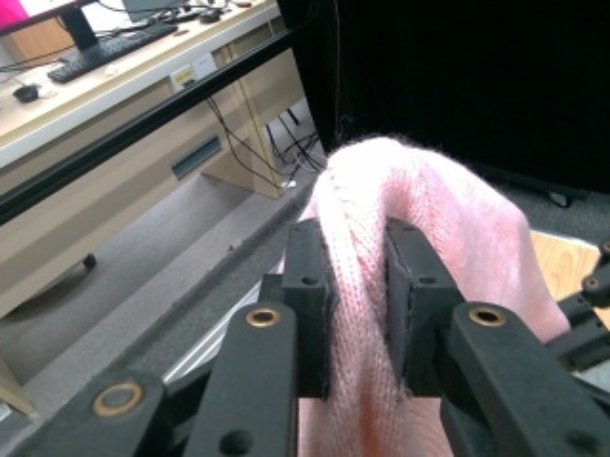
depth check: the surface at <67, 19> beyond the surface at <284, 105>? (yes/no)
Answer:
No
Please report the distance between the lens and the surface at <63, 73>.
Answer:
About 4.1 ft
Estimate how far from the lens the surface at <555, 244> is.
Answer:
About 1.8 ft
In terms of depth, which comes first from the camera: the surface at <46, 160> or the surface at <273, 105>?
Answer:
The surface at <46, 160>
How far is it from the surface at <284, 105> over to the surface at <555, 244>?
Answer:
About 4.4 ft
What's the distance from my viewpoint to the surface at <159, 330>?
Answer:
About 4.6 ft
